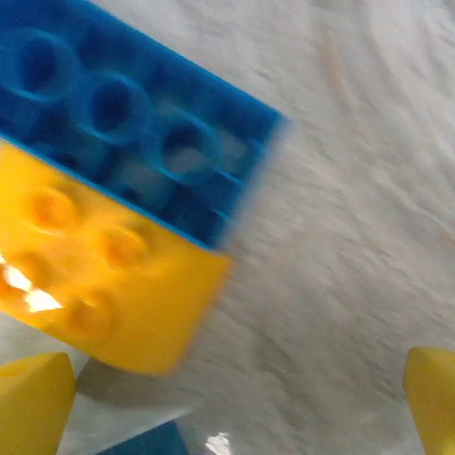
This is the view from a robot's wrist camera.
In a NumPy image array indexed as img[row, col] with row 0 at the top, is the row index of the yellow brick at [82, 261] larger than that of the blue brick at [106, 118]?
yes
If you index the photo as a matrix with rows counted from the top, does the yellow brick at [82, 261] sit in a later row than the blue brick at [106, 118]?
yes
